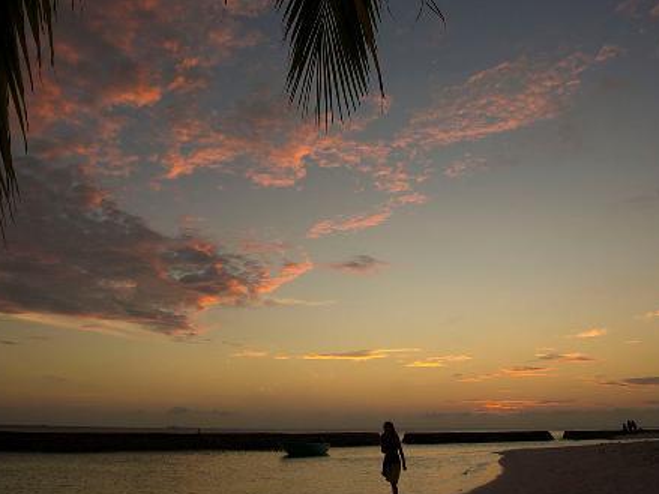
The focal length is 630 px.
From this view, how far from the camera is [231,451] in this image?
6819 centimetres

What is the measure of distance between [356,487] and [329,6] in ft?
80.1

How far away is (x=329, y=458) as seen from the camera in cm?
5040

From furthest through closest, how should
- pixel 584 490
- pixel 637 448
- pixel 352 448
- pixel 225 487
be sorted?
pixel 352 448 > pixel 637 448 > pixel 225 487 > pixel 584 490

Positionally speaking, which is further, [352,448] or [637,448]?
[352,448]

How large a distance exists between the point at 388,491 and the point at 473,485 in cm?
298

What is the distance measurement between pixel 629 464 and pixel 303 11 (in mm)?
23674

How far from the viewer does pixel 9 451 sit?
60.0 metres

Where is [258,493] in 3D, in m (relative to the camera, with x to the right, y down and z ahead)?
(-2.82, 9.39, 24.06)

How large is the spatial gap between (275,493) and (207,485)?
5134 mm

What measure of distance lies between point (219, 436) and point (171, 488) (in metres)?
45.5

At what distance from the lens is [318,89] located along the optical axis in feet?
10.1

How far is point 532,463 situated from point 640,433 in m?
63.5

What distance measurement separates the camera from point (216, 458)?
5316 cm

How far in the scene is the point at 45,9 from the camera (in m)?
1.65

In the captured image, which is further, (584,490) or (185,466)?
(185,466)

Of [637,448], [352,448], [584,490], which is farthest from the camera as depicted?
[352,448]

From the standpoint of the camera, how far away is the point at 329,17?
300cm

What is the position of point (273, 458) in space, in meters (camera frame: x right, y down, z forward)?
(-4.95, 17.72, 52.97)

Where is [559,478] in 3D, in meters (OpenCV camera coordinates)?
(6.58, 6.82, 20.23)

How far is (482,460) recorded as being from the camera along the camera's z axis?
4043 centimetres

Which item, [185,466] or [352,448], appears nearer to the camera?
[185,466]

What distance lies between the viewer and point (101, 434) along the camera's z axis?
221ft
